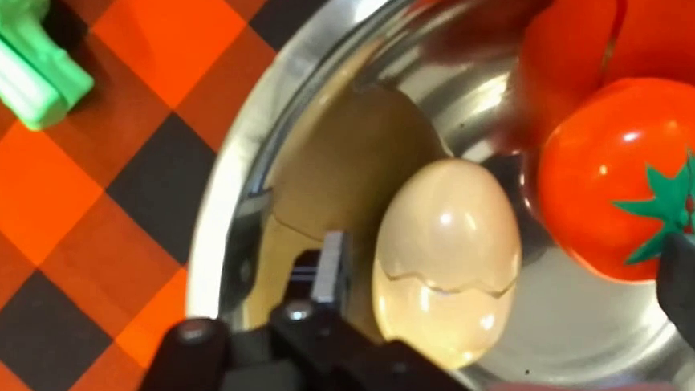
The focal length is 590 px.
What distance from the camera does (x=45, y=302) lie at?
0.233 m

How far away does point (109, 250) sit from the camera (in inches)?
8.85

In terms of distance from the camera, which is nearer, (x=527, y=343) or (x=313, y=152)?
(x=313, y=152)

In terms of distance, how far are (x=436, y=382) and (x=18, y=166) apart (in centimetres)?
19.4

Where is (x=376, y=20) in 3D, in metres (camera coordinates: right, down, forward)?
(0.006, -0.036, 0.122)

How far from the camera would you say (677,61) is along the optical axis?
0.500 ft

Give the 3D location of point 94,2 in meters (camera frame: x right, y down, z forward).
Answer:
(-0.087, -0.067, 0.211)

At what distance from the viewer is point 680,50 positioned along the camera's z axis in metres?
0.150

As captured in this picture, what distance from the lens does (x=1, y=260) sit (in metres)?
0.233

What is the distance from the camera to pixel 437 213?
0.158 metres

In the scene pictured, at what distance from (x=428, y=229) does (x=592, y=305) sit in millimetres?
72

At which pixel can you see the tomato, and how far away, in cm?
(617, 173), 14.7 cm

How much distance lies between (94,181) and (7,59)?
0.054 m

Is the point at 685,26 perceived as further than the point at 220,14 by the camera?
No

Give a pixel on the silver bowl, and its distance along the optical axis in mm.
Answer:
(363, 4), 121 mm

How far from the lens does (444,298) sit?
0.515 feet

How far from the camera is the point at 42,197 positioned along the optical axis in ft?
0.741

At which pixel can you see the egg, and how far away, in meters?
(447,252), 0.157 meters

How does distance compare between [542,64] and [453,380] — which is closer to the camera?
[453,380]

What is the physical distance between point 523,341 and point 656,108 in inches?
3.52
